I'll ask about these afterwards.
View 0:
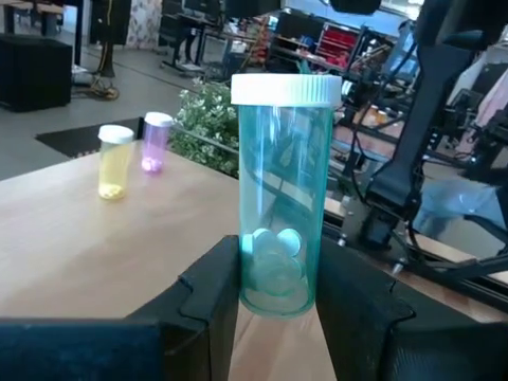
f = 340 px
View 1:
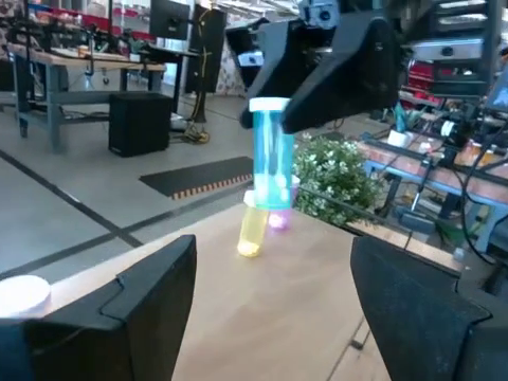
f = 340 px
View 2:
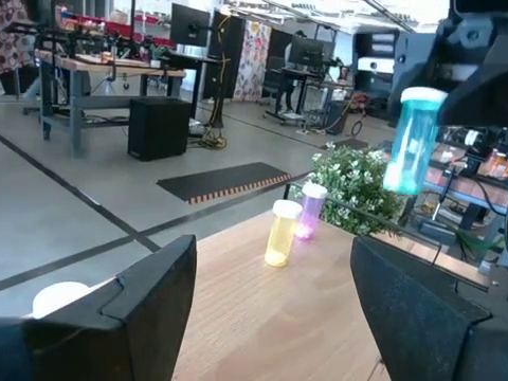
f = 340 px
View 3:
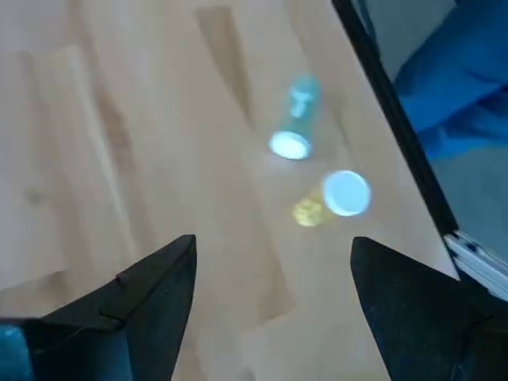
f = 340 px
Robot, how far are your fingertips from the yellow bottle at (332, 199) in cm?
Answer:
Looks like 13.9 centimeters.
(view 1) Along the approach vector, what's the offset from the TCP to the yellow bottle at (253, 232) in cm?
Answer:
Close to 20.1 centimeters.
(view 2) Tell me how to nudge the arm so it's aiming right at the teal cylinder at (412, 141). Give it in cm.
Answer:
Jog 8.2 centimeters right and 1.7 centimeters up.
